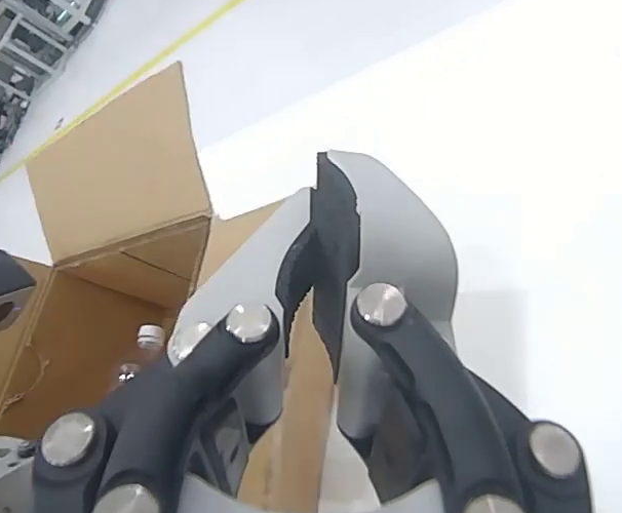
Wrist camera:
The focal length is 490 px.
Input: Give the depth of the box at (92, 297) relative to the camera.
(1) 0.60 m
(2) 1.31 m
Output: (1)
Input: Measured from the camera, is pixel (613, 477) farther than pixel (68, 55)?
(1) Yes
(2) No
Output: (2)
Input: Please tell me the depth of pixel (68, 47) as seen from the camera.
(1) 15.45 m
(2) 28.06 m
(3) 4.69 m
(4) 8.51 m
Output: (3)
